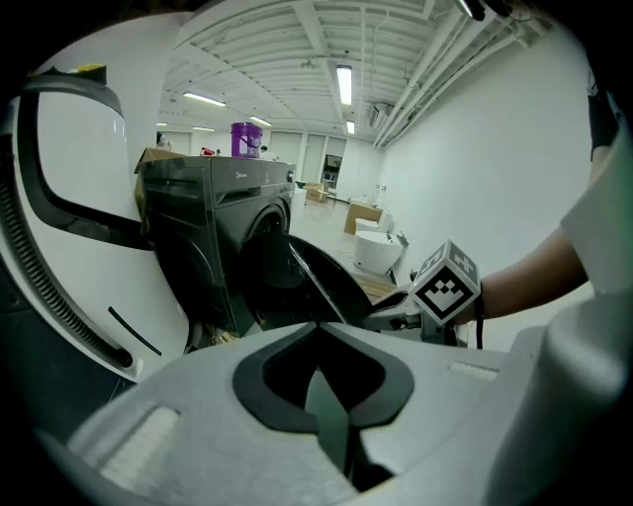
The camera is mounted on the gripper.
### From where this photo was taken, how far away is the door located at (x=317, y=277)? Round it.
Roughly 10 in

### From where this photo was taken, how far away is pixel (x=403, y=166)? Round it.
Roughly 98 in

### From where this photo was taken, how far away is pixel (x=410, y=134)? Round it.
Roughly 85 in

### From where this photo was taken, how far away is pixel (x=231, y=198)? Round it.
Roughly 15 in

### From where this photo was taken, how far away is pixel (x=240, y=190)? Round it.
Roughly 16 in

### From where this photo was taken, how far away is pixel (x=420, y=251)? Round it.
Roughly 56 in

